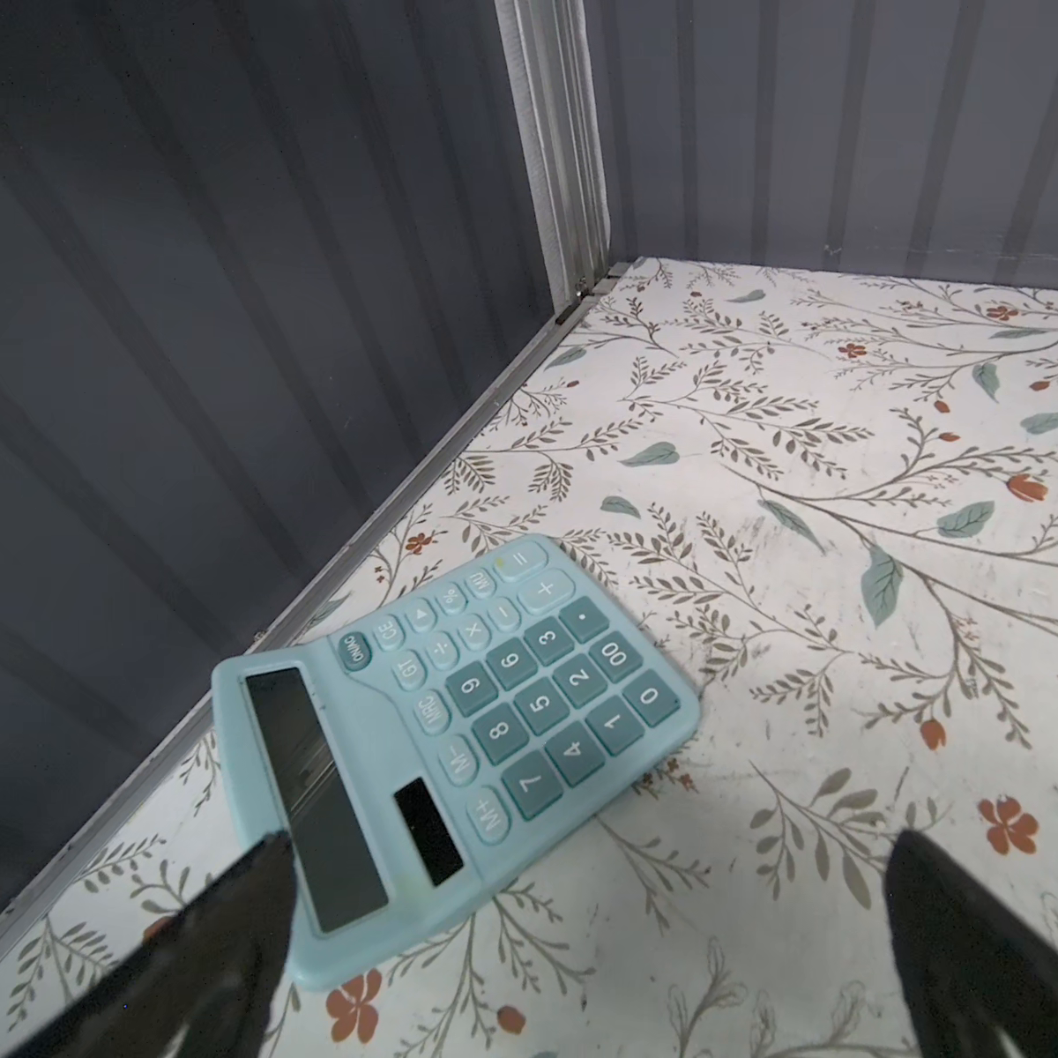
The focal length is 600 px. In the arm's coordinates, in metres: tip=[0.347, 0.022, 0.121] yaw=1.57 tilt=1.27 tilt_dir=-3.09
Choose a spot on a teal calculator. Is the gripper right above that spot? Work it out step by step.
Teal calculator: at (431, 740)
Spot straight below the gripper: (640, 1012)
Gap right in the picture ≈ -0.066 m
Gap up in the picture ≈ 0.070 m
Picture right, in the arm's axes = (cos(yaw), sin(yaw)) = (cos(1.57), sin(1.57)) = (0.001, 1.000)
Picture up, in the arm's axes = (-sin(yaw), cos(yaw)) = (-1.000, 0.001)
Move = gap right × picture right + gap up × picture up = -0.066 × (0.001, 1.000) + 0.070 × (-1.000, 0.001) = (-0.070, -0.066) m
Target = tip + move = (0.347, 0.022) + (-0.070, -0.066) = (0.277, -0.044) m
Distance to move = √((-0.070)² + (-0.066)²) = 0.096 m
Lined up (within 0.02 m)? 0.096 ≥ 0.02, so no
